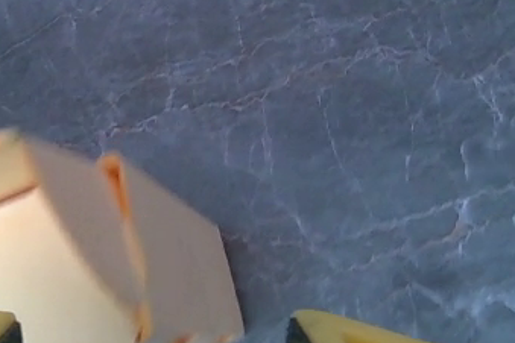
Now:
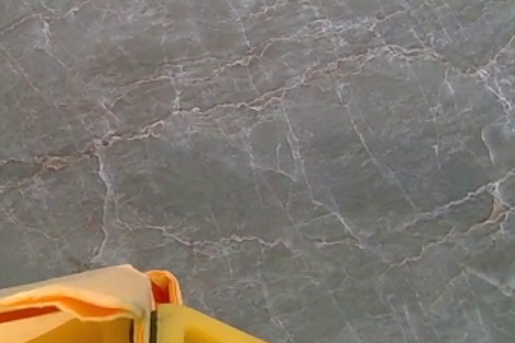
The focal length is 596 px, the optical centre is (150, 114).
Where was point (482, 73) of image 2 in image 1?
[477, 80]
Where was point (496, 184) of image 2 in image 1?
[464, 201]
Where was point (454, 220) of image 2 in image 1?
[411, 234]
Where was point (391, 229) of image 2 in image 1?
[344, 236]
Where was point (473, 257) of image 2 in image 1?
[422, 273]
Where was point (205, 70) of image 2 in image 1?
[199, 69]
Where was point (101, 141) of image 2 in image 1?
[104, 132]
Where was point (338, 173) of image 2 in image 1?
[303, 177]
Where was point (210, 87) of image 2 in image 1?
[200, 86]
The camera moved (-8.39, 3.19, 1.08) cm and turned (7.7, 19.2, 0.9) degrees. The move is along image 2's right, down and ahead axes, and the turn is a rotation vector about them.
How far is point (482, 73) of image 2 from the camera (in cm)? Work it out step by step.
In image 1: (477, 80)
Lens distortion: small
With the camera's turn undone = (477, 80) rotated by (-7.7, -19.2, -0.9) degrees = (250, 157)
Shift in x = 250 - 482 = -232 px
Pixels from centre = 250 - 150 = 100 px
Depth = (focal length * move right - pixels from centre * move ahead) / shift = (596 * (-8.39) - 100 * 1.08) / (-232) = (-5000.44 - 108) / (-232) = -5108.44 / (-232) = 22.0 cm
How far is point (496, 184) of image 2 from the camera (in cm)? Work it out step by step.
In image 1: (464, 201)
Lens distortion: small
With the camera's turn undone = (464, 201) rotated by (-7.7, -19.2, -0.9) degrees = (246, 268)
Shift in x = 246 - 496 = -250 px
Pixels from centre = 246 - 150 = 96 px
Depth = (focal length * move right - pixels from centre * move ahead) / shift = (596 * (-8.39) - 96 * 1.08) / (-250) = (-5000.44 - 103.68) / (-250) = -5104.12 / (-250) = 20.4 cm
